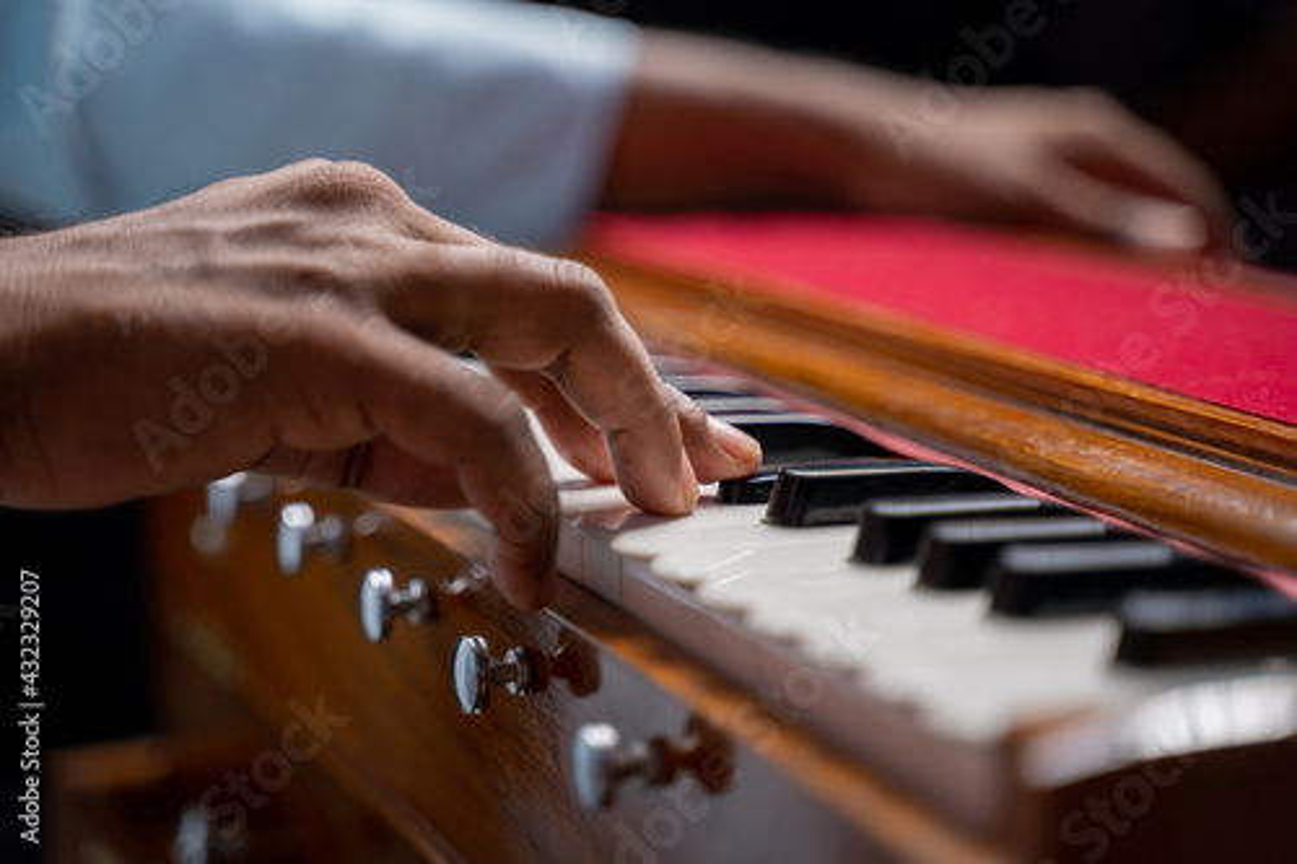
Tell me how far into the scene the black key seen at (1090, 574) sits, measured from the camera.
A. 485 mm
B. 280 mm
A
